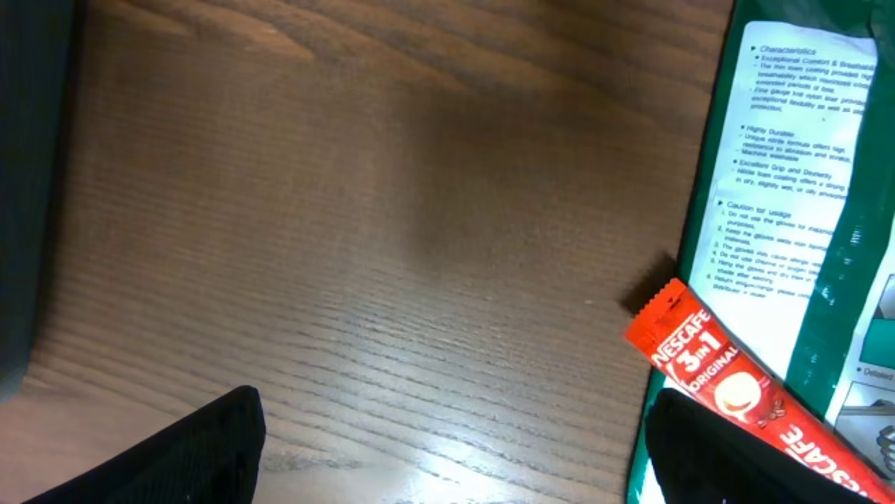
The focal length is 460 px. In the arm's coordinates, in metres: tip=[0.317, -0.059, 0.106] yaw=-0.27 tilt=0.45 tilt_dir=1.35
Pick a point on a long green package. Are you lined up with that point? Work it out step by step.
Long green package: pixel (788, 258)
Going straight down, the gripper lands at: (453, 325)
Offset right in the picture ≈ 0.139 m
Offset up in the picture ≈ 0.033 m
Picture right, in the arm's axes = (cos(yaw), sin(yaw)) = (cos(-0.27), sin(-0.27)) = (0.964, -0.267)
Picture up, in the arm's axes = (-sin(yaw), cos(yaw)) = (0.267, 0.964)
Move = offset right × picture right + offset up × picture up = 0.139 × (0.964, -0.267) + 0.033 × (0.267, 0.964) = (0.143, -0.005) m
New position = tip + move = (0.317, -0.059) + (0.143, -0.005) = (0.460, -0.064) m
Length of the move = √(0.143² + (-0.005)²) = 0.143 m
Lined up (within 0.02 m)? 0.143 ≥ 0.02, so no
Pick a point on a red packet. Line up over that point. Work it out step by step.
Red packet: pixel (676, 331)
Going straight down, the gripper lands at: (453, 325)
Offset right in the picture ≈ 0.092 m
Offset up in the picture ≈ 0.003 m
Picture right, in the arm's axes = (cos(yaw), sin(yaw)) = (cos(-0.27), sin(-0.27)) = (0.964, -0.267)
Picture up, in the arm's axes = (-sin(yaw), cos(yaw)) = (0.267, 0.964)
Move = offset right × picture right + offset up × picture up = 0.092 × (0.964, -0.267) + 0.003 × (0.267, 0.964) = (0.089, -0.022) m
New position = tip + move = (0.317, -0.059) + (0.089, -0.022) = (0.406, -0.081) m
Length of the move = √(0.089² + (-0.022)²) = 0.092 m
Already lined up (within 0.02 m)? 0.092 ≥ 0.02, so no
